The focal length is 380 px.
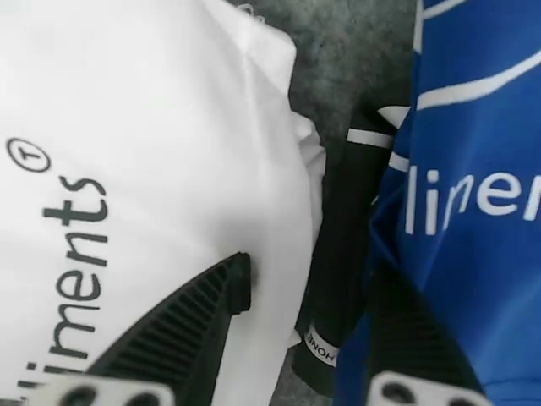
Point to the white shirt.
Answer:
(143, 168)

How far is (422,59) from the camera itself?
109 mm

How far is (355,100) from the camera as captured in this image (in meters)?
0.152

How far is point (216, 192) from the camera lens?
0.132 meters

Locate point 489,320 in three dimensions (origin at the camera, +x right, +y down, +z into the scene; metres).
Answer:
(0.066, 0.037, 0.120)

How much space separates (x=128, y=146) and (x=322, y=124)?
0.239 ft

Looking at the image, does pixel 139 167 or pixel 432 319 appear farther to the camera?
pixel 139 167

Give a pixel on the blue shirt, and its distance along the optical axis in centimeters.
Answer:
(473, 211), 11.7 centimeters

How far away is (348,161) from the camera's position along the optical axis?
0.488 feet

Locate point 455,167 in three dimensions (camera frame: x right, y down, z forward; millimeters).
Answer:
(50, -10, 109)

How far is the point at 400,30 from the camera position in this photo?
0.150 metres

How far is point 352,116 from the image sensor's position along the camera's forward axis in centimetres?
15.3

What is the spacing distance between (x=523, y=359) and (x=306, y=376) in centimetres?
8.2

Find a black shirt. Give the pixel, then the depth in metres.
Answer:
(338,246), 0.154 metres

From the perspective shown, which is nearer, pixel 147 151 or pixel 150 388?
pixel 150 388

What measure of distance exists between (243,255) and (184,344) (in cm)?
4.4

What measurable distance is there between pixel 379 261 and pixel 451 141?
0.044 metres

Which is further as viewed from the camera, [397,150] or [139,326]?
[397,150]

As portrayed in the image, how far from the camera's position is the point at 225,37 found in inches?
4.87

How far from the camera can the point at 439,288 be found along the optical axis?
0.398ft
